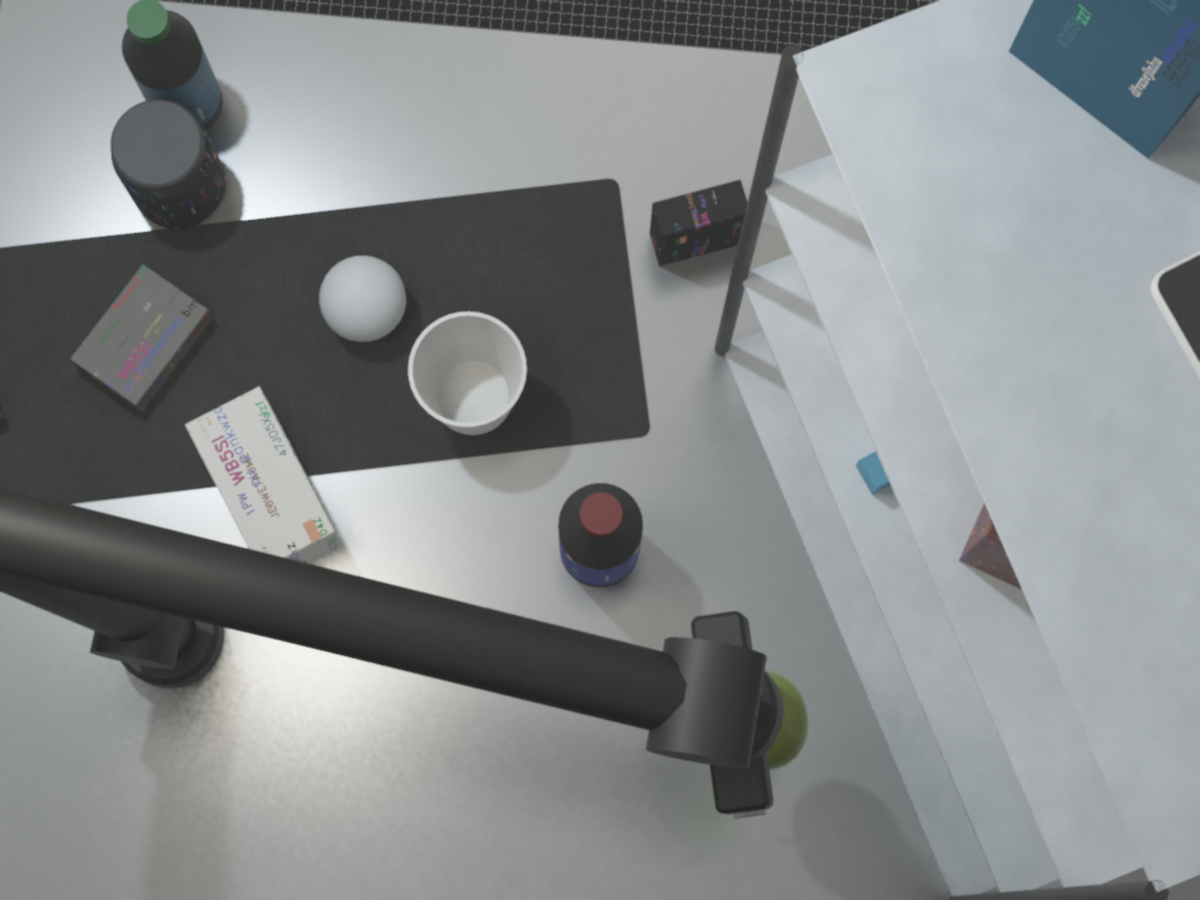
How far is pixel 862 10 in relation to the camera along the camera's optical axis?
8.412ft

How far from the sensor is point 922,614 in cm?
160.5

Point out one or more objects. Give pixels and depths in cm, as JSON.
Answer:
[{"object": "cup", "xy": [467, 371], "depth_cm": 185.2}]

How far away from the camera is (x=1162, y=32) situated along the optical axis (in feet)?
3.617

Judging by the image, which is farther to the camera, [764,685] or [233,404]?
[233,404]

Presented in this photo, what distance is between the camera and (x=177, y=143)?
1.782 meters

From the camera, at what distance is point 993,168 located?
4.018ft

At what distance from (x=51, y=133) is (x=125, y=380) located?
0.224 metres

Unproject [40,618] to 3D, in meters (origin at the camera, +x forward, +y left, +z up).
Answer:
(1.817, 0.430, -0.129)

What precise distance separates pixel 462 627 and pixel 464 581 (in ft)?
1.559

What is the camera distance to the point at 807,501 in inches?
72.22

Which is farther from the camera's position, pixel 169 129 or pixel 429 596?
pixel 169 129

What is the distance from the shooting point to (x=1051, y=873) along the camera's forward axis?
5.155 ft

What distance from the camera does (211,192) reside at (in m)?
1.840

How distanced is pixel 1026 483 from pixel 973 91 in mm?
209

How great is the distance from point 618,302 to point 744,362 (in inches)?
4.35

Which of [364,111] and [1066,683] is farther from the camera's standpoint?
[364,111]

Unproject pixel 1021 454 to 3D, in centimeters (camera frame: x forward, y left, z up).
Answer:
(119.5, -21.3, -0.2)
